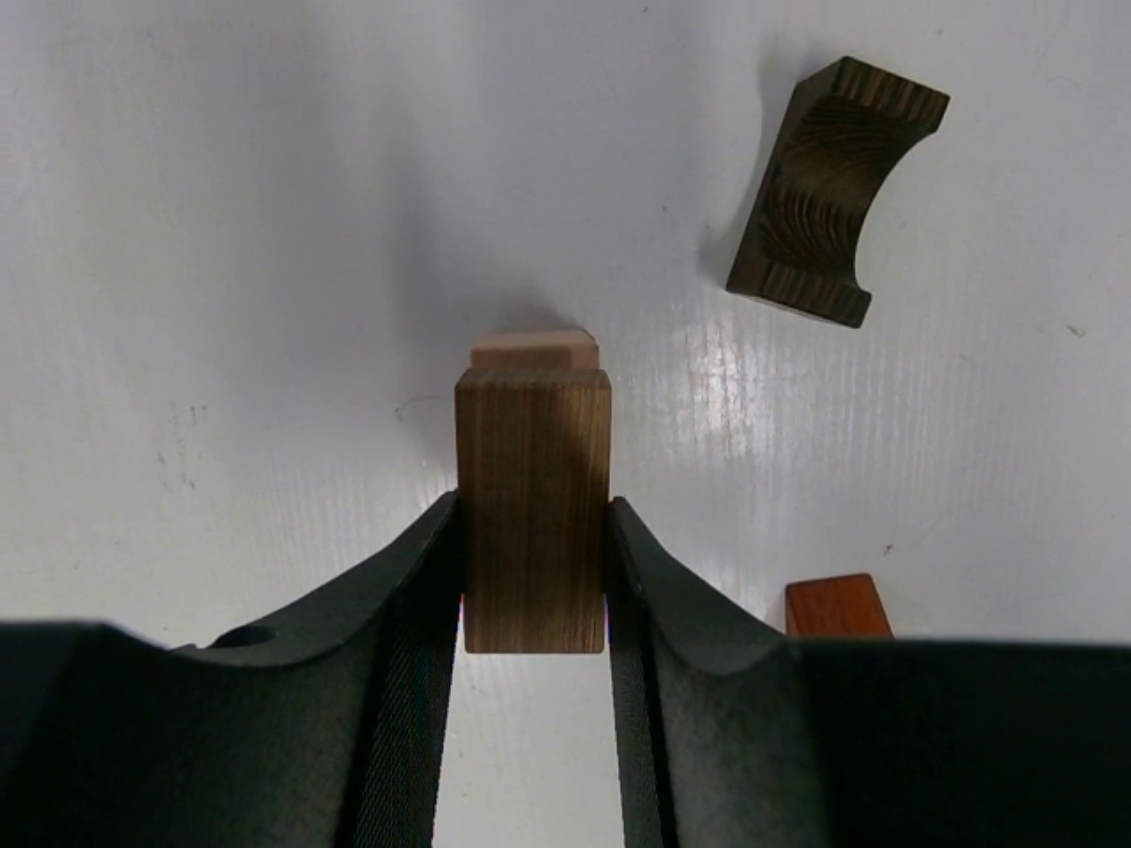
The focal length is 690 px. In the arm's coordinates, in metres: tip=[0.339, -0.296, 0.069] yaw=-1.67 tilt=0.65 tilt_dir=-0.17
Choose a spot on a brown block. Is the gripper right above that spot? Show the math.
Brown block: at (532, 428)
Where the gripper would land: (535, 510)
Error right in the picture ≈ -0.001 m
Error up in the picture ≈ 0.021 m
Picture right, in the arm's axes = (cos(yaw), sin(yaw)) = (cos(-1.67), sin(-1.67)) = (-0.099, -0.995)
Picture up, in the arm's axes = (-sin(yaw), cos(yaw)) = (0.995, -0.099)
Move = error right × picture right + error up × picture up = -0.001 × (-0.099, -0.995) + 0.021 × (0.995, -0.099) = (0.021, -0.001) m
Goal = tip + move = (0.339, -0.296) + (0.021, -0.001) = (0.360, -0.297) m
Length of the move = √(0.021² + (-0.001)²) = 0.021 m
Lined up (within 0.02 m)? 0.021 ≥ 0.02, so no
